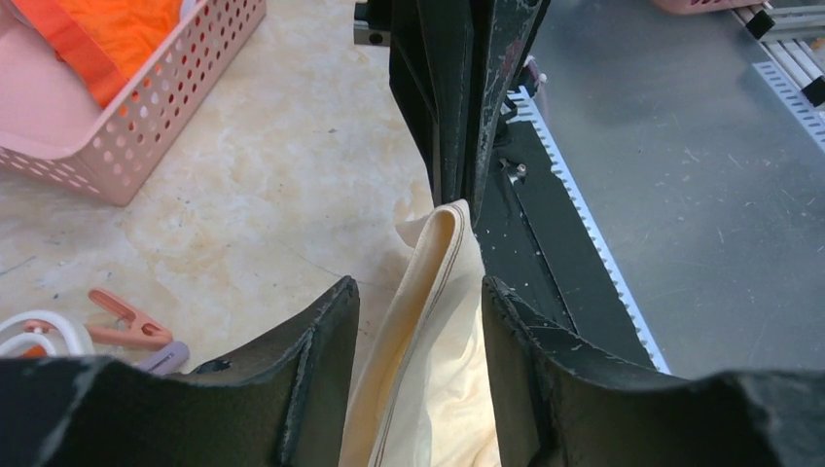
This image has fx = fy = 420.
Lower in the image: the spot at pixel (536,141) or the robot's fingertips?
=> The robot's fingertips
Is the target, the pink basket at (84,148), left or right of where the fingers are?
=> Left
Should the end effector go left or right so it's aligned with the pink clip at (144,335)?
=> Left
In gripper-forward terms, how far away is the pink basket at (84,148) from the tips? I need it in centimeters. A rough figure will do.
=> 13 centimeters
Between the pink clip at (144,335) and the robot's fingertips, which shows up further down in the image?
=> The pink clip at (144,335)
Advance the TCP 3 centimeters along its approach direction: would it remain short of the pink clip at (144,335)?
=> Yes
